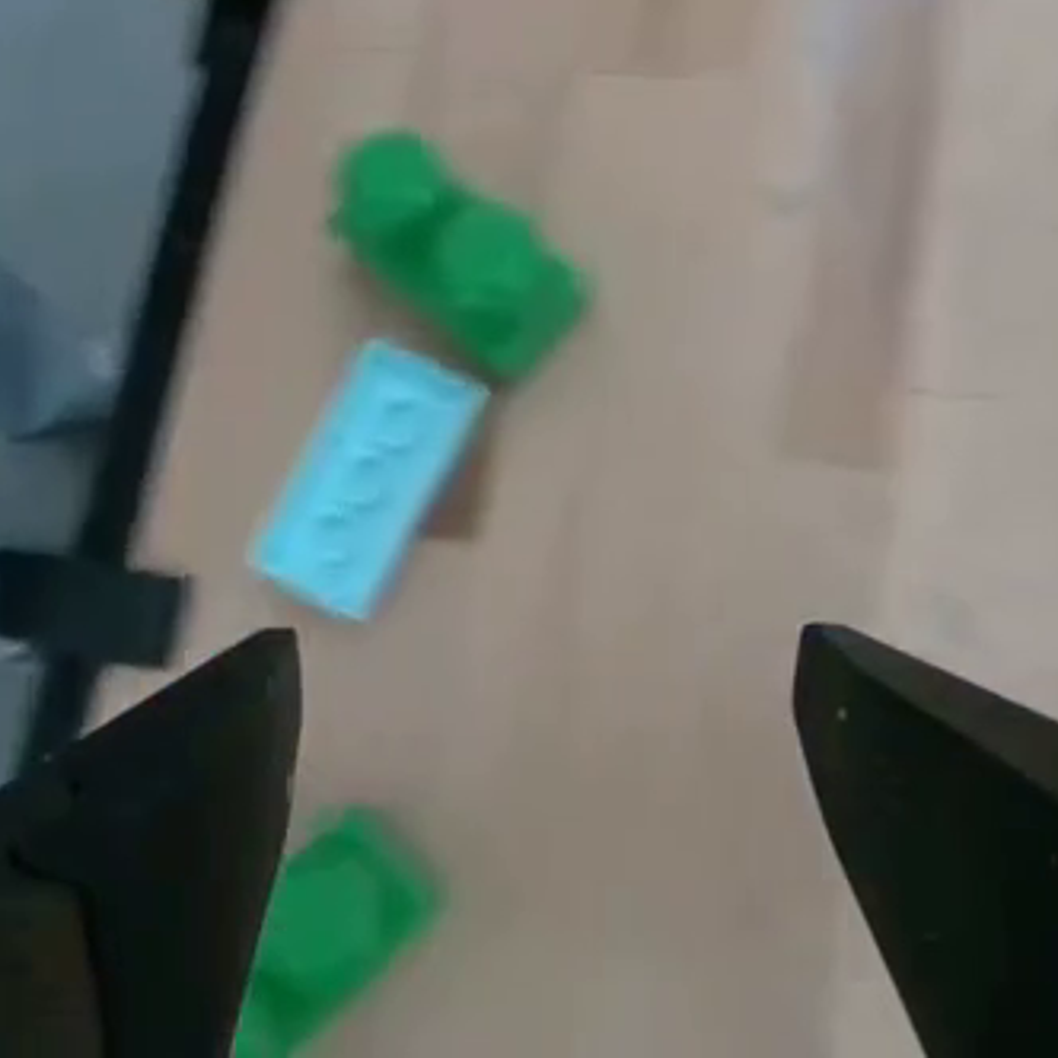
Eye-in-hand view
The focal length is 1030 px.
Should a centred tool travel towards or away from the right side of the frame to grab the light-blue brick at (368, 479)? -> Away from
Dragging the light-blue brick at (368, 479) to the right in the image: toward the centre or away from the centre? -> Toward the centre
